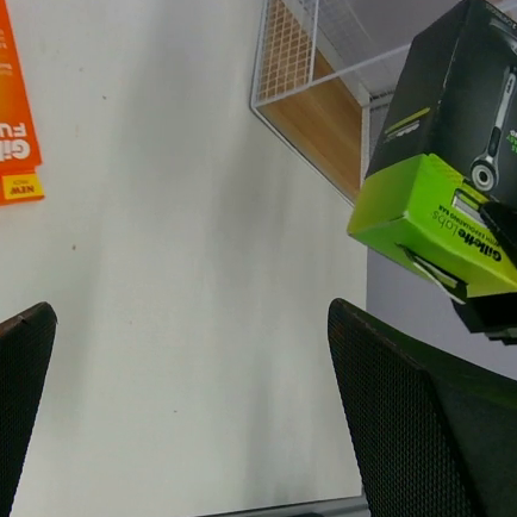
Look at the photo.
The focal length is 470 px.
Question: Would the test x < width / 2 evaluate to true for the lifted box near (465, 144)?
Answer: No.

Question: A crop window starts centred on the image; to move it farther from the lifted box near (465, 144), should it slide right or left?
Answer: Left.

